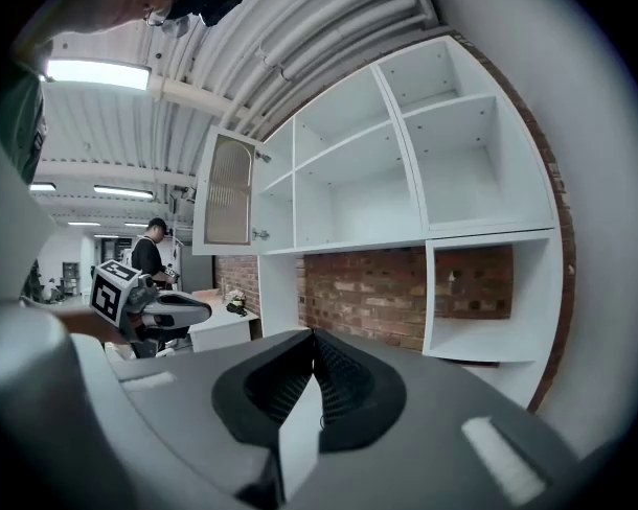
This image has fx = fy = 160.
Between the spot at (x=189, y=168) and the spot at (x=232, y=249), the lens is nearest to the spot at (x=232, y=249).
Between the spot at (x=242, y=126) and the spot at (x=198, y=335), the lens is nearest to the spot at (x=198, y=335).
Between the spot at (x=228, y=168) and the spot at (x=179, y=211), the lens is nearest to the spot at (x=228, y=168).
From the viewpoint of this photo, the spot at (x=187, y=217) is 336 cm away.
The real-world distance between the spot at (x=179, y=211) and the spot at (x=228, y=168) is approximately 393 cm.
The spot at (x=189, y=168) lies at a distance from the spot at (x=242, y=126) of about 188 cm.
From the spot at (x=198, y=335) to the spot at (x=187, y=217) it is 380 cm.
